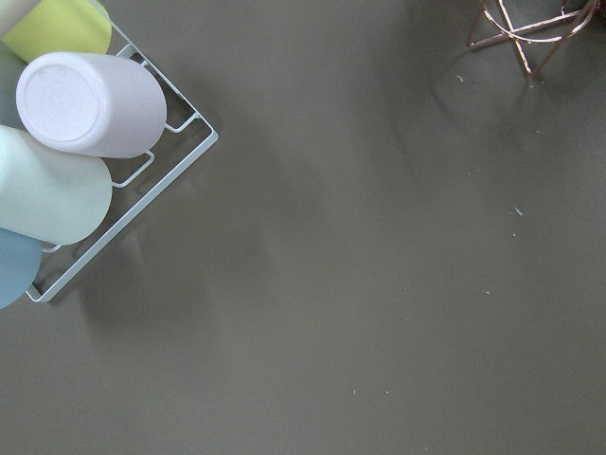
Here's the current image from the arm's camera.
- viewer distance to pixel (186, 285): 15.7 in
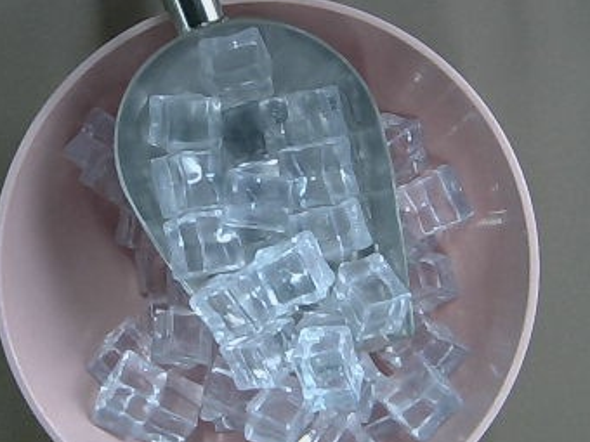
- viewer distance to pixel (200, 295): 11.8 in
